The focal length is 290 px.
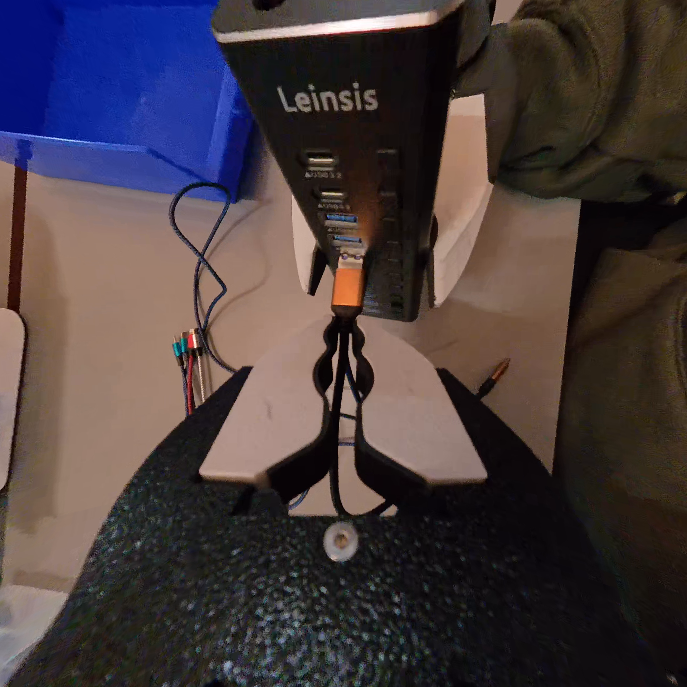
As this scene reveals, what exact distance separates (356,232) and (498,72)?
9.9cm

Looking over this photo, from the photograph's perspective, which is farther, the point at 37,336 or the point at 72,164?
the point at 37,336

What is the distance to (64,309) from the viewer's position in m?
0.334

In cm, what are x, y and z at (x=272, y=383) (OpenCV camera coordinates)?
(-2.2, 1.2, 8.7)

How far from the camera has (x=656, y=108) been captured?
0.529ft

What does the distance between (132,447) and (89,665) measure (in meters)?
0.347

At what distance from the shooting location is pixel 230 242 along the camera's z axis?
28.9cm

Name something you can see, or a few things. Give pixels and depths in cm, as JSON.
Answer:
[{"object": "black USB hub", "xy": [353, 149], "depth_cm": 7.5}, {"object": "gold-tipped plug", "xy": [496, 373], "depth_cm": 23.1}, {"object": "grey table", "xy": [93, 278], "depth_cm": 32.5}, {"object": "blue bin", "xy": [111, 93], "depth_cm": 31.4}, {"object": "olive-green sleeve", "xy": [594, 111], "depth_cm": 16.4}]

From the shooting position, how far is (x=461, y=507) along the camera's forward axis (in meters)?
0.058

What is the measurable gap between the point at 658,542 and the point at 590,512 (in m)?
0.035

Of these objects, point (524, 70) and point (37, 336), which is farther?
point (37, 336)

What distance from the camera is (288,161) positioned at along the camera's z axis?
0.277 ft

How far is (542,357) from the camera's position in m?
0.230

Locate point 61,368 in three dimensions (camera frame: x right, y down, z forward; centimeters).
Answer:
(-32.7, 2.9, 33.5)

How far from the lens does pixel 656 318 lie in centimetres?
19.0

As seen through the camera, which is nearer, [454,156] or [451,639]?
[451,639]

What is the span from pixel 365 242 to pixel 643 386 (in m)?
0.212

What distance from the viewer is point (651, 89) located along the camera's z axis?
0.158 metres
